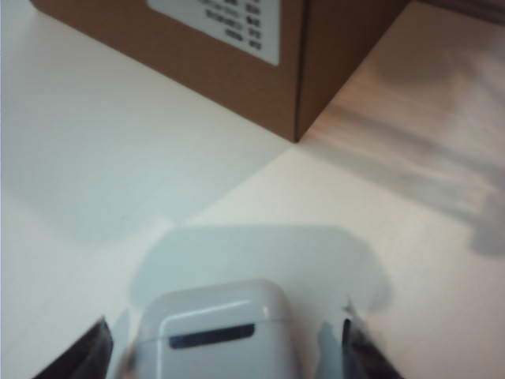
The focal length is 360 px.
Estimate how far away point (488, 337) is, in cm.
11.0
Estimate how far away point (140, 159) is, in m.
0.15
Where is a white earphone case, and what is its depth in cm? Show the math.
Location: (217, 332)
Endpoints: (140, 329), (289, 329)
Apparent size = 289 - 140 = 149 px
Physical size ≈ 4.8 cm
Depth = focal length × physical size / apparent size = 360 × 4.8 / 149 = 11.6 cm
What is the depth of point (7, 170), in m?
0.15
